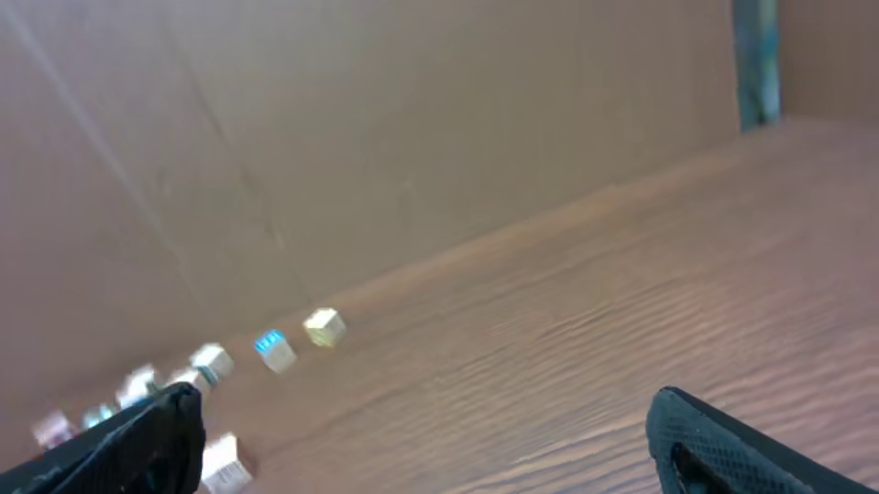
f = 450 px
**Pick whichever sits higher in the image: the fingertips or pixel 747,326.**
Pixel 747,326

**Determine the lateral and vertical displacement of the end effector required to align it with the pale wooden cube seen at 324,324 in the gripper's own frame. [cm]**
Left: 13 cm / down: 22 cm

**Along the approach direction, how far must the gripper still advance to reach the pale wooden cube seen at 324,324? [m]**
0.35 m

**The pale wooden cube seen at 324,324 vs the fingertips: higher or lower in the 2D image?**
Higher

